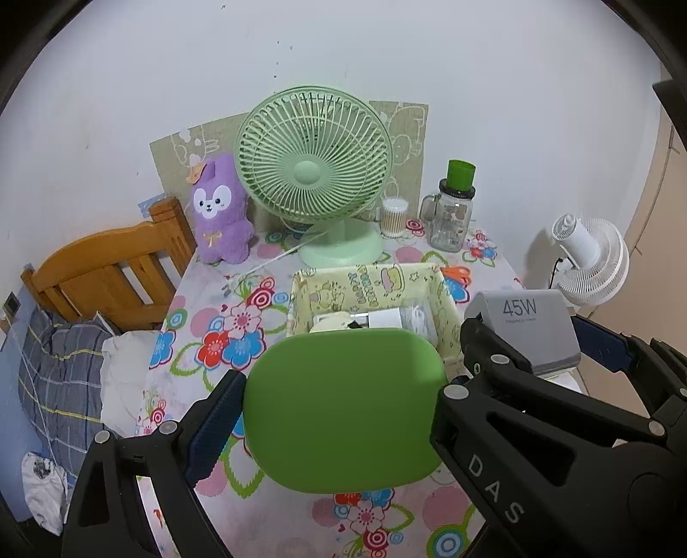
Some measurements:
1. Estimate the camera's range to the surface at (250, 326). Roughly is fine.
roughly 40 centimetres
2. Quick sanity check: the surface at (229, 233) more than 20 centimetres out from the camera? Answer yes or no.
yes
3. How far is the surface at (441, 510) located from the surface at (509, 353)? Roughly is fine.
roughly 26 centimetres
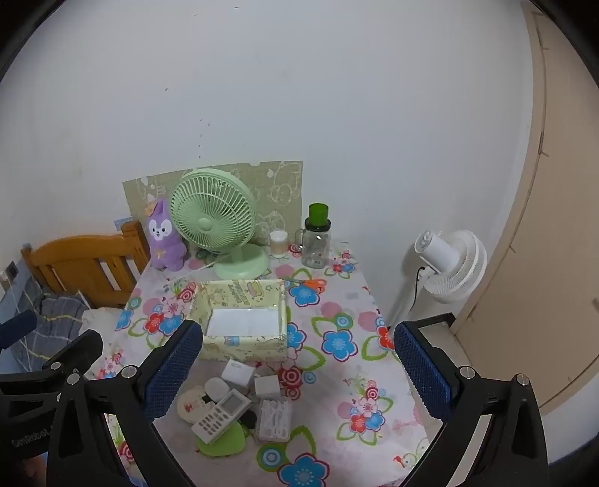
4. Estimate the camera's range to the surface at (470, 353). Roughly is fine.
roughly 107 centimetres
5. Quick sanity check: the surface at (397, 105) more than 130 centimetres out from the camera? Answer yes or no.
no
6. How far is the surface at (470, 353) located from the surface at (148, 207)? Roughly is fine.
roughly 180 centimetres
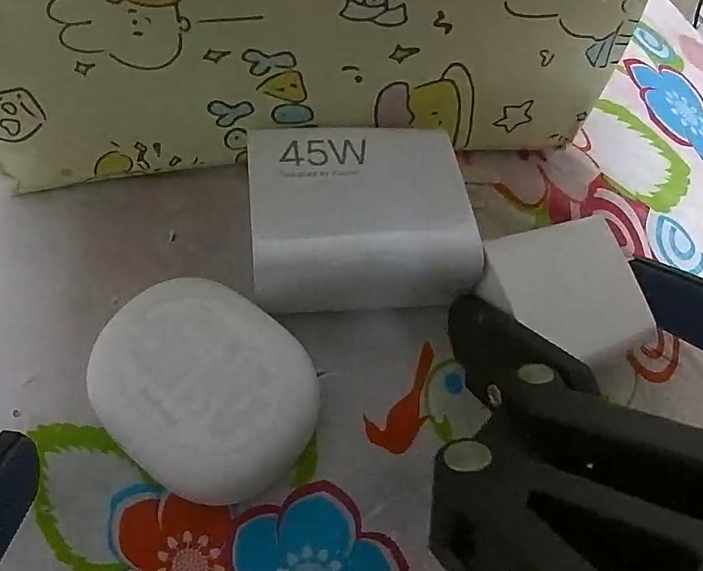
7. Estimate the camera's range to the surface at (70, 189). Roughly is fine.
roughly 14 centimetres
8. Quick sanity check: the surface at (455, 348) more than 8 centimetres out from the camera? Answer yes or no.
yes
9. How far is the surface at (70, 189) located from the surface at (199, 308)? Roughly is fine.
roughly 7 centimetres
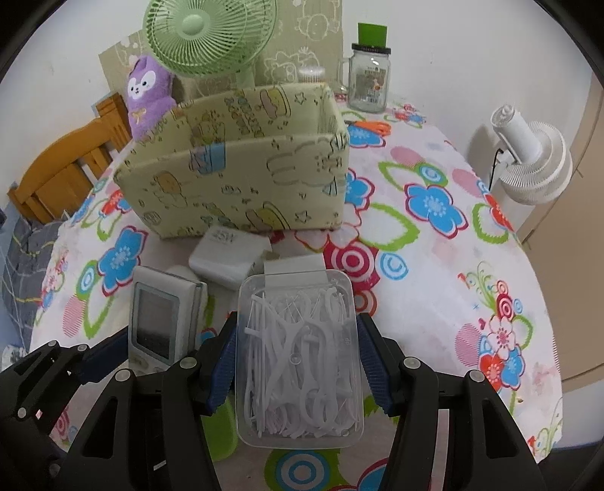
10. Estimate the camera's range to the surface at (292, 309). Roughly is fine.
roughly 12 centimetres
11. Quick sanity check: the surface at (369, 397) more than 9 centimetres out from the camera? Answer yes or no.
yes
12. How far is the surface at (273, 412) located from the surface at (427, 131)? Roughly is fine.
roughly 46 centimetres
